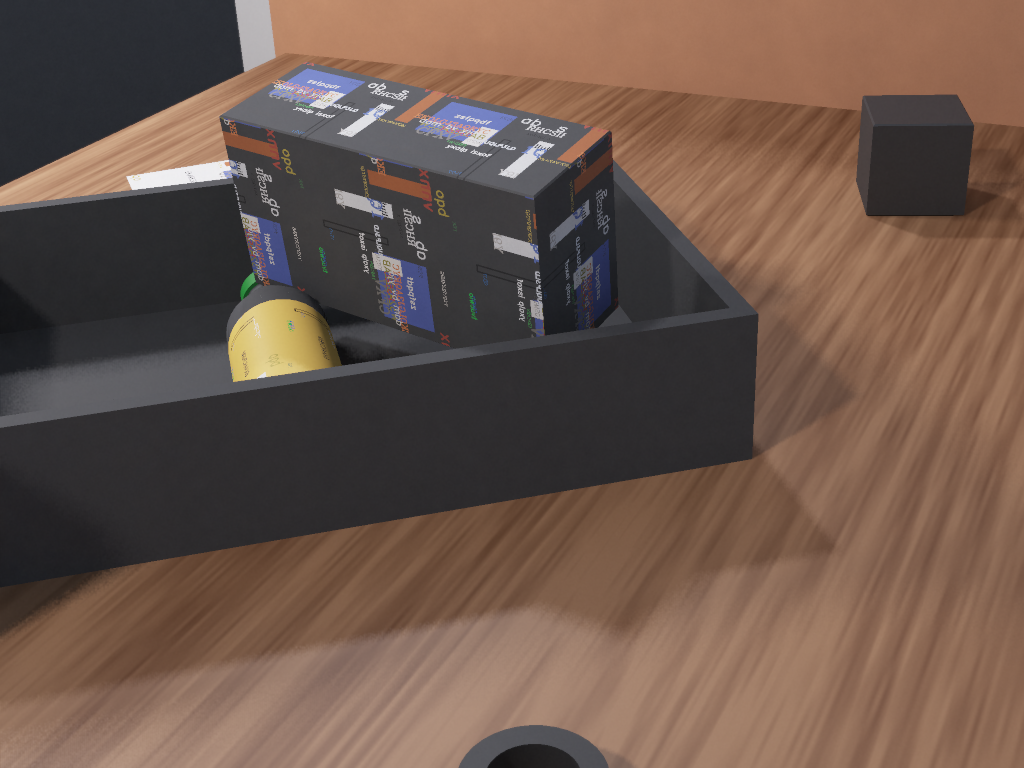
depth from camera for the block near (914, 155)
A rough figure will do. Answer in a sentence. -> From the viewpoint of this photo, the block near (914, 155) is 35 in away.
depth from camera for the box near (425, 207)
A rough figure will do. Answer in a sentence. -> From the viewpoint of this photo, the box near (425, 207) is 26 in away.
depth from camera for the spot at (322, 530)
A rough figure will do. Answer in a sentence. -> From the viewpoint of this photo, the spot at (322, 530) is 25 in away.
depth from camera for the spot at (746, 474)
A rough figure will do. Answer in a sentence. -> From the viewpoint of this photo, the spot at (746, 474) is 26 in away.
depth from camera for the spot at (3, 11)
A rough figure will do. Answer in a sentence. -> From the viewpoint of this photo, the spot at (3, 11) is 216 in away.
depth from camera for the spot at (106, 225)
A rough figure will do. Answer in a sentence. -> From the viewpoint of this photo, the spot at (106, 225) is 32 in away.
